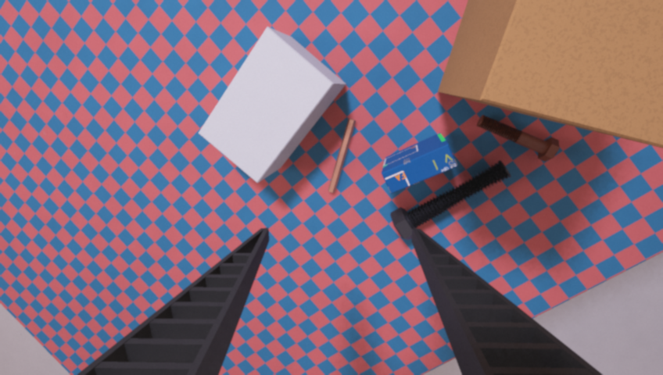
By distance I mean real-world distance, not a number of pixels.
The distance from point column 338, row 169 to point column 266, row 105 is 86 millimetres.
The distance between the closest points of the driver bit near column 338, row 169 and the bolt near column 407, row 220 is 52 millimetres.
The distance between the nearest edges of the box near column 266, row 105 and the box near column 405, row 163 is 64 millimetres.
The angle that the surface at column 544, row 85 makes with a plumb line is 90 degrees.
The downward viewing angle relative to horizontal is 71 degrees.
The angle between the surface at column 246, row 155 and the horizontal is 0 degrees.
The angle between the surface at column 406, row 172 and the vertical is 90 degrees.
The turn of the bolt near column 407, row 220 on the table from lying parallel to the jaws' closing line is 35 degrees.
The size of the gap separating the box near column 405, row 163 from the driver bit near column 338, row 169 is 32 millimetres.
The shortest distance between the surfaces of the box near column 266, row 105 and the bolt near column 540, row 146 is 107 millimetres.
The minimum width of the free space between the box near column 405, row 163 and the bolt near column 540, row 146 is 26 millimetres.
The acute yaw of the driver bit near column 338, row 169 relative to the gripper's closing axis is 74 degrees.
